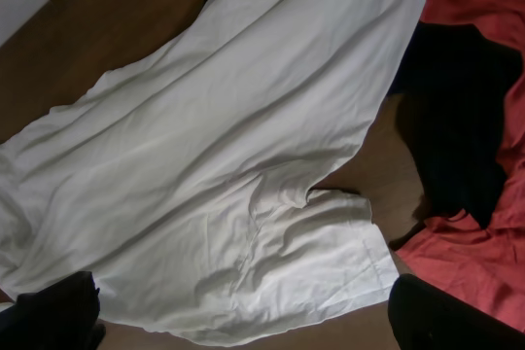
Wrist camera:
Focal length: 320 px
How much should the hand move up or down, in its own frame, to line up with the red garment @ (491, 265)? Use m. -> down by 0.137 m
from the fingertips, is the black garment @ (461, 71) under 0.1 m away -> no
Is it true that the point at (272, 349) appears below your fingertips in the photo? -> yes
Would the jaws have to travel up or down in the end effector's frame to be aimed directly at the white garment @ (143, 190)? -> down
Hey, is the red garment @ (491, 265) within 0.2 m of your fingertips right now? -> no
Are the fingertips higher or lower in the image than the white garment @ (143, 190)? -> lower
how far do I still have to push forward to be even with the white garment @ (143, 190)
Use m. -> 0.297 m
